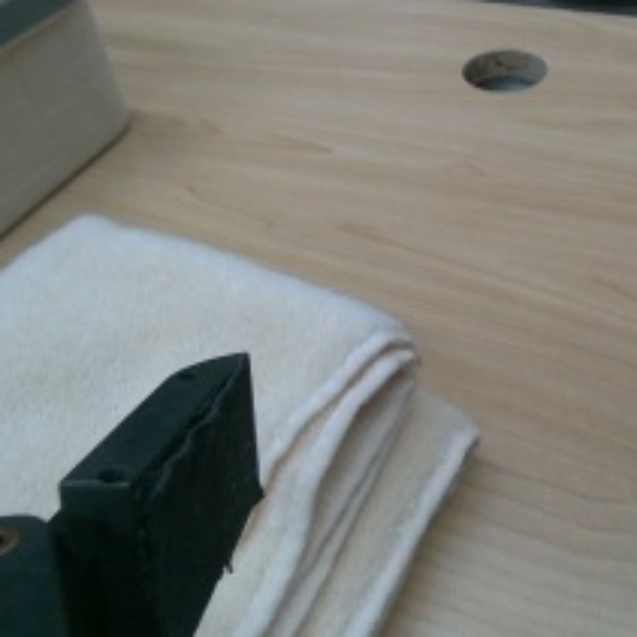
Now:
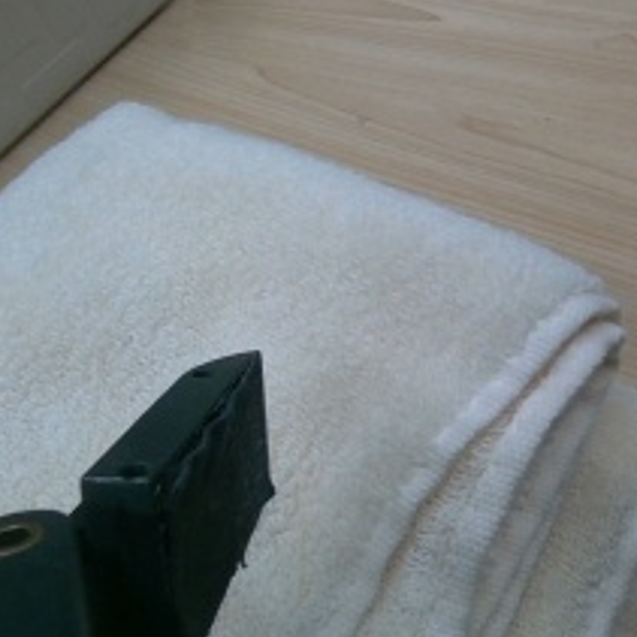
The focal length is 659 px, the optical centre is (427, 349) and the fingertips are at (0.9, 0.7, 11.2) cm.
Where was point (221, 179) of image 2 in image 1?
[154, 266]
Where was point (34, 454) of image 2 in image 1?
[19, 446]
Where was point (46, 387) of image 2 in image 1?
[28, 403]
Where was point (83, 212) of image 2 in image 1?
[56, 289]
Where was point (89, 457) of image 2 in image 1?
[57, 448]
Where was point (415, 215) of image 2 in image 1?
[283, 285]
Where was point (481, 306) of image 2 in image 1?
[320, 340]
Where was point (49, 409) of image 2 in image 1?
[30, 417]
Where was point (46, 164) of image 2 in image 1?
[29, 258]
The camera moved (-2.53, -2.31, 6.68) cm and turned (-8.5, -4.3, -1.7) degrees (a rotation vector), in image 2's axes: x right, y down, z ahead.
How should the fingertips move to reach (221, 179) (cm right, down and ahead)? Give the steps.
In image 1: (154, 266)
Lens distortion: small
Without the rotation = (154, 266) rotated by (8.5, 4.3, 1.7) degrees = (207, 160)
Disparity in y = 160 - 179 = -19 px
Pixels from centre = 160 - 349 = -189 px
Depth = (focal length × move down - pixels from centre × move ahead) / disparity = (659 × (-2.31) - (-189) × 6.68) / (-19) = (-1522.29 - (-1262.52)) / (-19) = -259.77 / (-19) = 13.7 cm
Right of the camera = (x - centre x) × depth / focal length = (221 - 427) × 13.7 / 659 = -4.3 cm
Down from the camera = (y - centre y) × depth / focal length = (179 - 349) × 13.7 / 659 = -3.5 cm
Offset = (right, down, depth) - fingertips = (-4.3, -3.5, 13.7) - (0.9, 0.7, 11.2) = (-5.2, -4.2, 2.5) cm
Between the fingers? no
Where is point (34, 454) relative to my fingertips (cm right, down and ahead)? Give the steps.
In image 1: (19, 446)
Lens distortion: small
Without the rotation = (19, 446) rotated by (8.5, 4.3, 1.7) degrees = (87, 335)
Disparity in y = 335 - 454 = -119 px
Pixels from centre = 335 - 349 = -14 px
Depth = (focal length × move down - pixels from centre × move ahead) / disparity = (659 × (-2.31) - (-14) × 6.68) / (-119) = (-1522.29 - (-93.52)) / (-119) = -1428.77 / (-119) = 12.0 cm
Right of the camera = (x - centre x) × depth / focal length = (34 - 427) × 12.0 / 659 = -7.2 cm
Down from the camera = (y - centre y) × depth / focal length = (454 - 349) × 12.0 / 659 = 1.9 cm
Offset = (right, down, depth) - fingertips = (-7.2, 1.9, 12.0) - (0.9, 0.7, 11.2) = (-8.1, 1.2, 0.8) cm
Between the fingers? no
